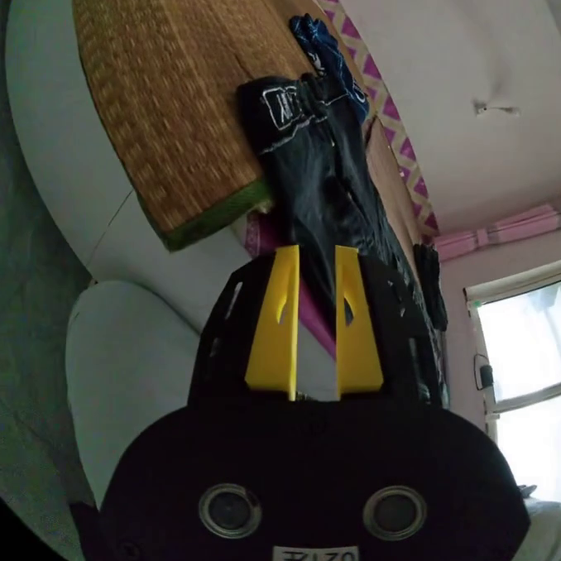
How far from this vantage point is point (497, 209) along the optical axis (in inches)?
74.88

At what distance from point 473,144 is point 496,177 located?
1.673ft

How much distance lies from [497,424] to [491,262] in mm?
1648

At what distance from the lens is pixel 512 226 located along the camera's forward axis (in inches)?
66.36

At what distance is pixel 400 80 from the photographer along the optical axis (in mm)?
1462

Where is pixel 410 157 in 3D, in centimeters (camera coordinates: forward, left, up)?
(198.5, -136.4, 129.3)

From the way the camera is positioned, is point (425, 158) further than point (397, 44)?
Yes

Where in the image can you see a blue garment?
(322,44)

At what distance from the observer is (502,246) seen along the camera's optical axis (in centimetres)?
177.9

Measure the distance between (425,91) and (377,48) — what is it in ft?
2.065

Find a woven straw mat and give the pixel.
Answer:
(168, 47)

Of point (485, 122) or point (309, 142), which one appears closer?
point (309, 142)

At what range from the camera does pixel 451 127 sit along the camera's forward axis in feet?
5.139

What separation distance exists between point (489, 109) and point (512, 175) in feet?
2.745

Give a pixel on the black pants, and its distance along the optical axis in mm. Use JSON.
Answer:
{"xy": [325, 172], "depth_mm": 372}

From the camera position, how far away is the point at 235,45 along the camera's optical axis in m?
0.208

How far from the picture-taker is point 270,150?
0.752ft

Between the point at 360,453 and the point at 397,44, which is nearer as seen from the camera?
the point at 360,453

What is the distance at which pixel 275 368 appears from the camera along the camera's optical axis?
0.236 feet

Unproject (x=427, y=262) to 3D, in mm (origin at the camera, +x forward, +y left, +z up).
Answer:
(1097, -791, 79)
